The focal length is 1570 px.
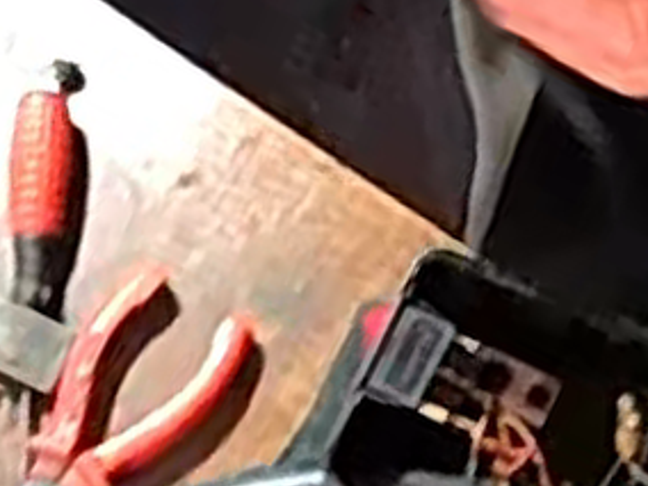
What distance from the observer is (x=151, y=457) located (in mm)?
550

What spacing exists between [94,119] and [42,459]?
13.4 cm

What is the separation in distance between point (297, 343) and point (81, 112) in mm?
124

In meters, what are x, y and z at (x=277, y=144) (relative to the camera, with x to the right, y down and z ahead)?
(-0.018, -0.037, 0.601)

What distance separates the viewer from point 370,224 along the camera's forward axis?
0.585m

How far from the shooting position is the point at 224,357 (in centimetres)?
56.3

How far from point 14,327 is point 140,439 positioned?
63 millimetres

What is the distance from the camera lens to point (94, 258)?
1.917 ft

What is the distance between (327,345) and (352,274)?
2.9 cm

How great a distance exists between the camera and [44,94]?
23.27 inches

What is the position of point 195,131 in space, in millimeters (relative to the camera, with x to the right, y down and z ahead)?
(-49, -42, 604)

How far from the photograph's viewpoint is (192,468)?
55.5 centimetres

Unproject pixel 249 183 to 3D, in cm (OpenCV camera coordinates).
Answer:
(-2.8, -2.2, 59.5)

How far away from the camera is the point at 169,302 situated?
575 mm

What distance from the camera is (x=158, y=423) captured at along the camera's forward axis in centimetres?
55.2

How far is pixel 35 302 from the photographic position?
571 mm
